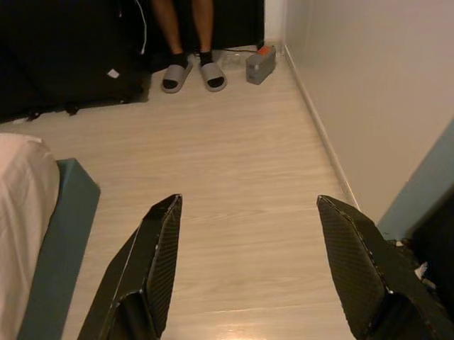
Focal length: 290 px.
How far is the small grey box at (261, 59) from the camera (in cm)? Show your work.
True size ≈ 16.6 cm
Endpoints: (261, 47), (261, 83)
Apparent size = 83 − 47 = 36 px
Distance from the camera = focal length × true size ÷ apparent size = 290 × 16.6 ÷ 36 = 133.7 cm
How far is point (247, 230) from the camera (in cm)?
91.6
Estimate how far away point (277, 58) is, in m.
1.500
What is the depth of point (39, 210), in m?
0.706
